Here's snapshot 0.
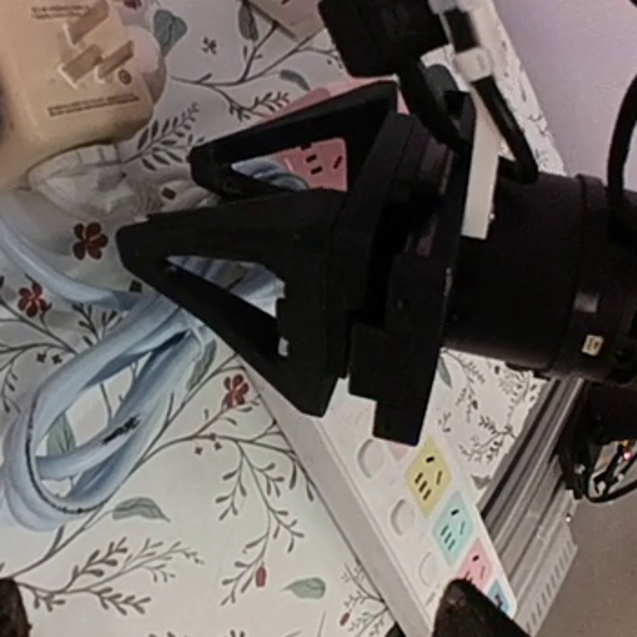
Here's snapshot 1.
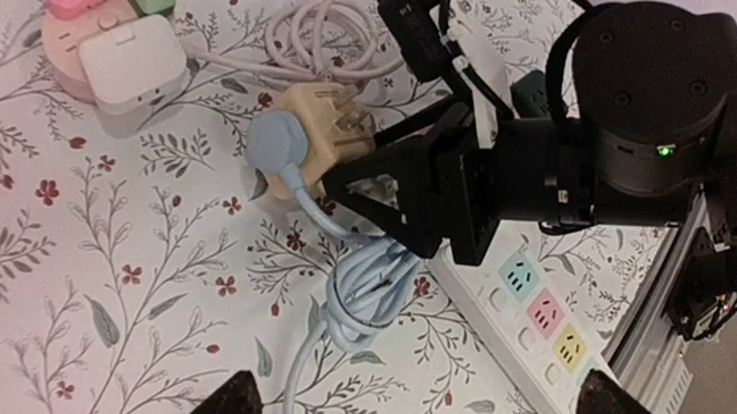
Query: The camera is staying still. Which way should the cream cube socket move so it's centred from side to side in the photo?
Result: Right
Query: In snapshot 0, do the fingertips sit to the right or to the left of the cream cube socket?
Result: Right
